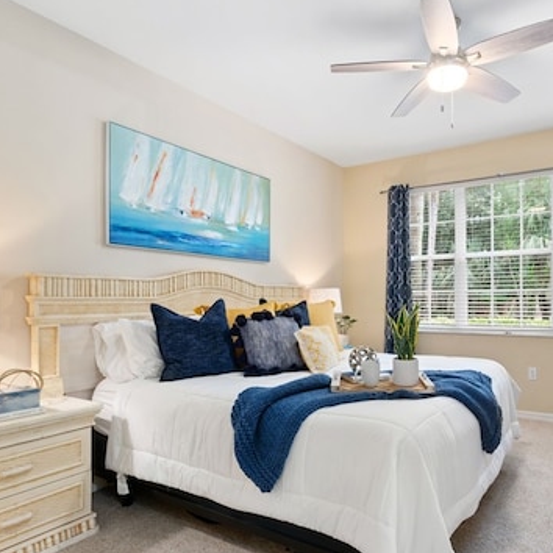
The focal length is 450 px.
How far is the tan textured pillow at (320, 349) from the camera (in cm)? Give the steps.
Endpoints: (317, 326), (317, 372)
Real size ≈ 30.6 cm
Size in pixels = 372 - 326 = 46 px
Distance from the camera = focal length · real size / size in pixels = 450 · 30.6 / 46 = 299.3 cm
